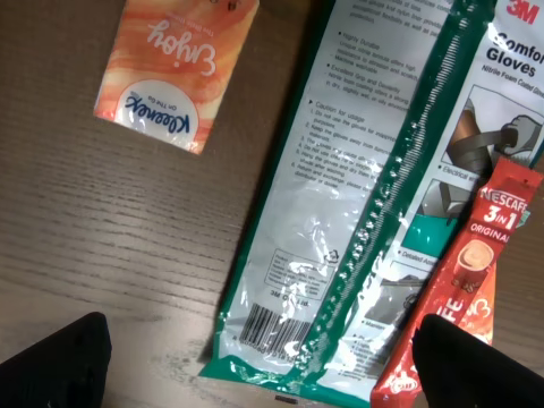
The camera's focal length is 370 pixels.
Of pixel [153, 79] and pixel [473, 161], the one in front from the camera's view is pixel [153, 79].
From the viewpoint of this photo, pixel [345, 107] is one hundred eighty millimetres away.
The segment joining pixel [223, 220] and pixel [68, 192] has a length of eighty-five millimetres.
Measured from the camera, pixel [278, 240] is two hundred one millimetres away.
